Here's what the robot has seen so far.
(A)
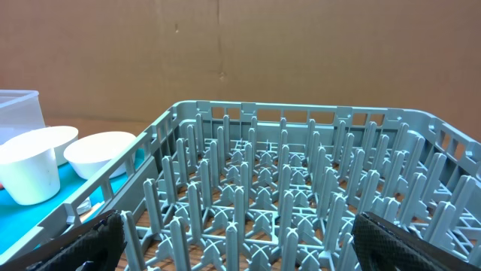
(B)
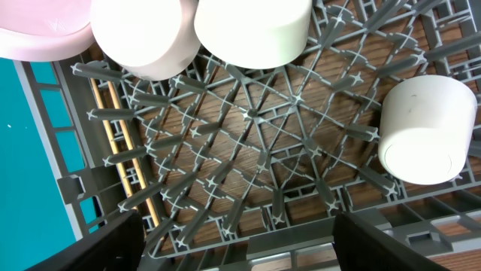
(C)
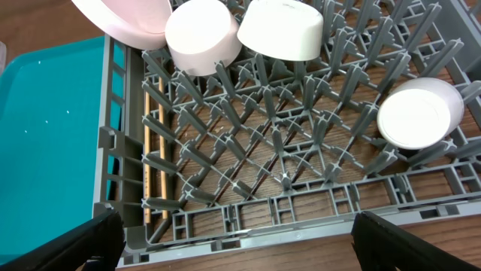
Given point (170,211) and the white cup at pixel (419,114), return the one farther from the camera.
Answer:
point (170,211)
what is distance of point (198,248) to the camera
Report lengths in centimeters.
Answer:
24.0
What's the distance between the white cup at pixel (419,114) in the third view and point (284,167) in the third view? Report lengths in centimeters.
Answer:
16.6
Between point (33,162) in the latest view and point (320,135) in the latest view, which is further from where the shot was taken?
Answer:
point (33,162) in the latest view
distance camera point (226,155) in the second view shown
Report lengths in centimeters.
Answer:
33.3
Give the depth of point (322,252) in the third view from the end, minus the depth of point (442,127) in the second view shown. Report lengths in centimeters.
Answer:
10.3
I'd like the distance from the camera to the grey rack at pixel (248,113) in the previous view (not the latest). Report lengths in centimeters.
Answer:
30.4
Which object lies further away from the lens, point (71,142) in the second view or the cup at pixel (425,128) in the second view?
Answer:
point (71,142) in the second view
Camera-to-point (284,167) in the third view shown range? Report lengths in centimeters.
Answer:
33.5
